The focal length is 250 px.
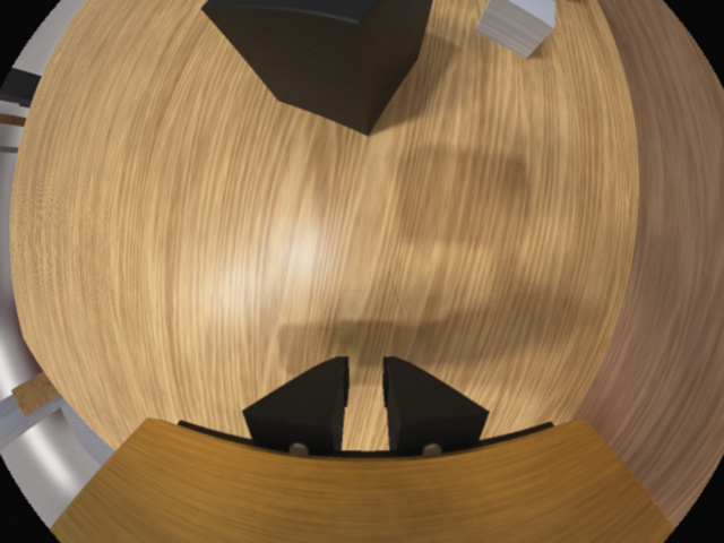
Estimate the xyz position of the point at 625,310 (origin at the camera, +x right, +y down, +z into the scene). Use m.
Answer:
(0.482, 0.072, 0.277)

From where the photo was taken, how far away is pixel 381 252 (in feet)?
0.369

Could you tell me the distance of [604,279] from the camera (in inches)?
4.24

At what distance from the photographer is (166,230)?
11.6 centimetres

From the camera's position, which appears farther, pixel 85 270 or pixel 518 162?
pixel 85 270

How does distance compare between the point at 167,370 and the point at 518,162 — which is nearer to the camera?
the point at 518,162

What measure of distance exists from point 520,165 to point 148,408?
1.067 ft

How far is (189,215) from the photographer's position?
4.48 inches

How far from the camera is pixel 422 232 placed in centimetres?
11.0

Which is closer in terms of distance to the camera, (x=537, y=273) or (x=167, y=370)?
(x=537, y=273)

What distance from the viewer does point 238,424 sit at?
0.135 metres

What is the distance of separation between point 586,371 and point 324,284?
18.8 cm

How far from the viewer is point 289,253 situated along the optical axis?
0.115 meters

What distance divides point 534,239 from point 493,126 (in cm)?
6.1

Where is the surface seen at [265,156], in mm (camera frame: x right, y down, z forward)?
(-47, -56, 107)

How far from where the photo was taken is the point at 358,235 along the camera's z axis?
112 mm

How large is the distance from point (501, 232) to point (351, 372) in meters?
0.103
